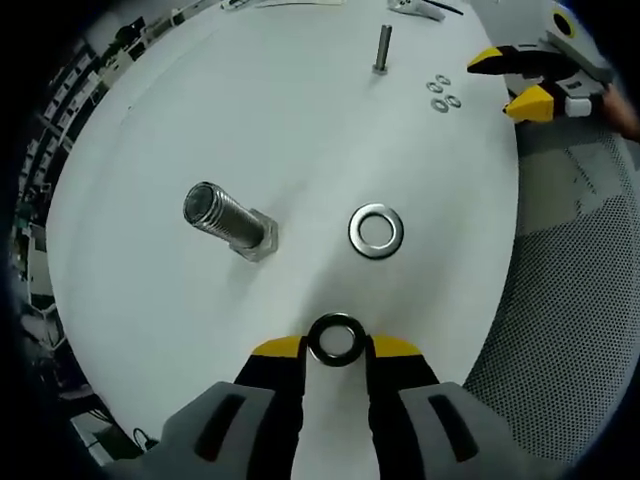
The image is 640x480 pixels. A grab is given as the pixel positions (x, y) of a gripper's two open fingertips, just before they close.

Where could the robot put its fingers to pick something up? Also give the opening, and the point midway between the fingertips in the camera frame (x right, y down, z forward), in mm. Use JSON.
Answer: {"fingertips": [[221, 177], [255, 272]], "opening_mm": 59, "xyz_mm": [-50, -12, 100]}

